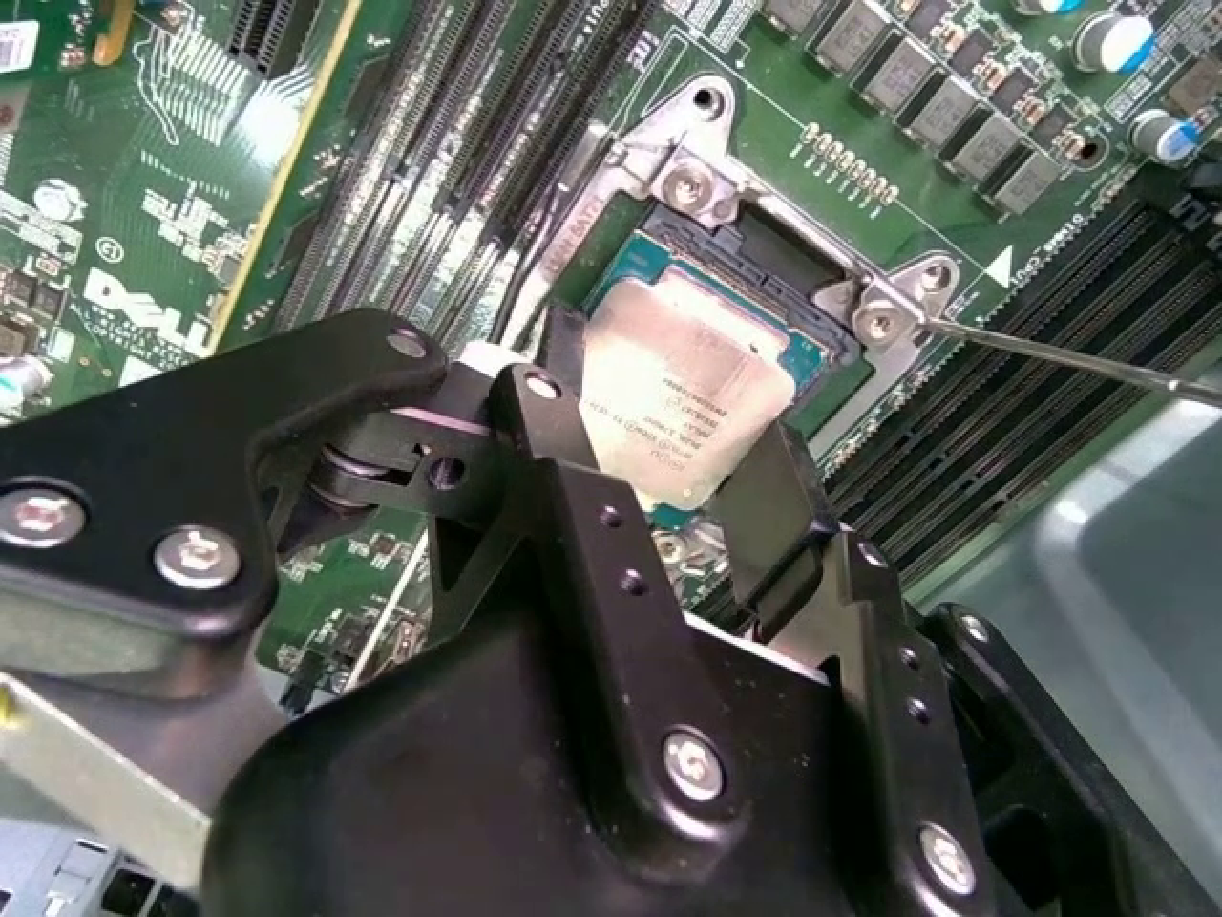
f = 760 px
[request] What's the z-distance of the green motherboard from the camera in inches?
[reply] 5.6 in.
